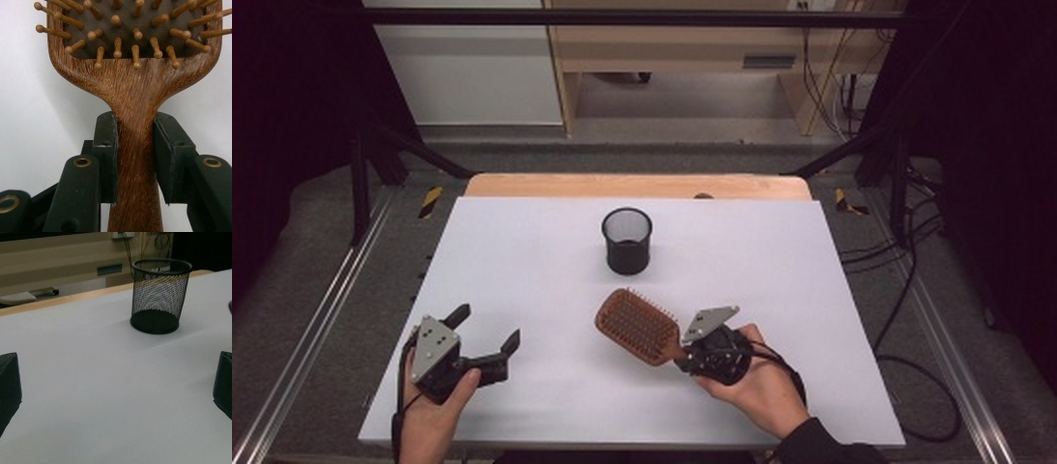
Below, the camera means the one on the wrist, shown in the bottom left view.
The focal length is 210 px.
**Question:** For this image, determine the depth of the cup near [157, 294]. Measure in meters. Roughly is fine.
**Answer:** 0.30 meters

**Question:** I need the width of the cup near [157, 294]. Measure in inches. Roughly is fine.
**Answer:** 3 inches

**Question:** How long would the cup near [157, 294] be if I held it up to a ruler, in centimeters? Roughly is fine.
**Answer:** 12 centimeters

